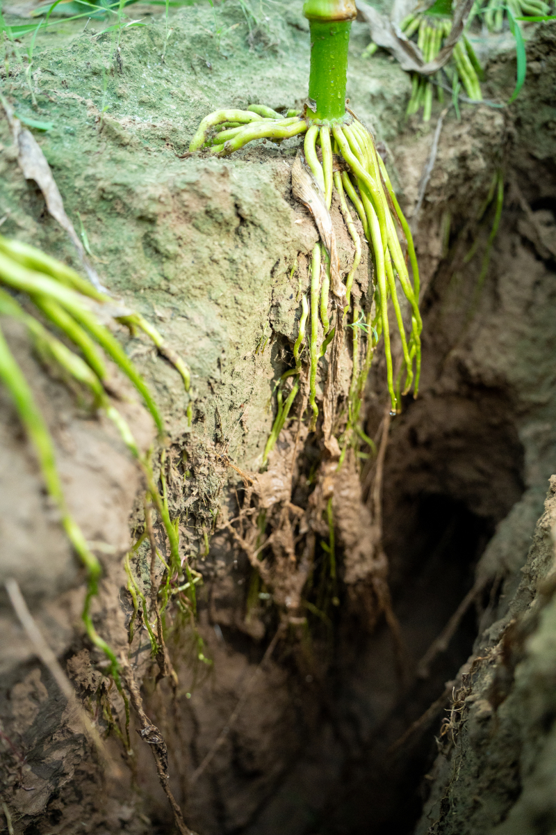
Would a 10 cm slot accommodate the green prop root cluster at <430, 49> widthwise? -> Yep
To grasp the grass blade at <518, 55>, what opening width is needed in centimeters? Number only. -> 0.8
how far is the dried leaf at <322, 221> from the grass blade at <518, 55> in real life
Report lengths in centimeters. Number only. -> 25.0
